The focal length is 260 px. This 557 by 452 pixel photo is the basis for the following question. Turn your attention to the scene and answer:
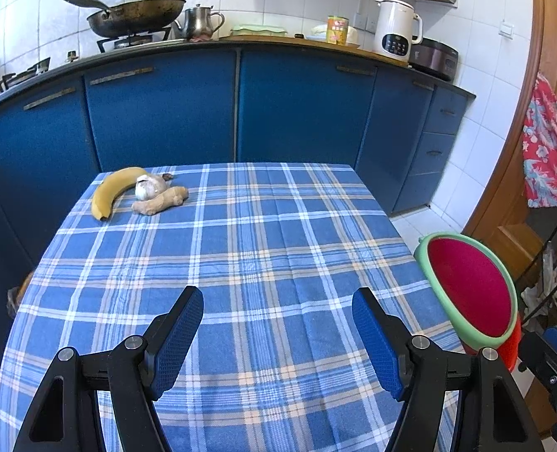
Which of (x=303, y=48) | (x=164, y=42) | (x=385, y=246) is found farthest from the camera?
(x=303, y=48)

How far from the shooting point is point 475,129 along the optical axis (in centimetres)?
100.2

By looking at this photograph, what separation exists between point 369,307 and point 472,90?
1507 millimetres

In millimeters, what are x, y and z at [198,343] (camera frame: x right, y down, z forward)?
(-77, 113, 220)

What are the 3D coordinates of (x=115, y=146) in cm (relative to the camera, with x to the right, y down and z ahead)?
(-40.3, -19.5, 52.0)

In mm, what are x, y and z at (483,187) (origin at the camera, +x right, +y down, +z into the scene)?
(1119, -207, 1061)

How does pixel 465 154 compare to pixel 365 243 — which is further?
pixel 465 154

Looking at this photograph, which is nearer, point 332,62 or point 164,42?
point 164,42

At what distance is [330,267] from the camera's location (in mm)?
309

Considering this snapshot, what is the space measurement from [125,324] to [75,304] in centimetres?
7.9

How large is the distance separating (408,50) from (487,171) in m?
0.76

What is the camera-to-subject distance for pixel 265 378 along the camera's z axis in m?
0.20

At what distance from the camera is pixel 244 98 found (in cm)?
59.3

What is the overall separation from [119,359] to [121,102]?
60.6 centimetres

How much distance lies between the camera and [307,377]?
0.20 meters

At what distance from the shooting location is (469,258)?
417 mm

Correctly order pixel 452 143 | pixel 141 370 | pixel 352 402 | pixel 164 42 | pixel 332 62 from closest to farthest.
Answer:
1. pixel 141 370
2. pixel 352 402
3. pixel 164 42
4. pixel 332 62
5. pixel 452 143

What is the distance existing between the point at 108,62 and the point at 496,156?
1.61 meters

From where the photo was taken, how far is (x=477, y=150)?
1032 millimetres

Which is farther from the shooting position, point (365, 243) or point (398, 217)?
point (398, 217)

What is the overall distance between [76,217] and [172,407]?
0.34 meters

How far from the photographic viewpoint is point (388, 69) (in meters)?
0.69

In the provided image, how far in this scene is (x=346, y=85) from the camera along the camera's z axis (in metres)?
0.68
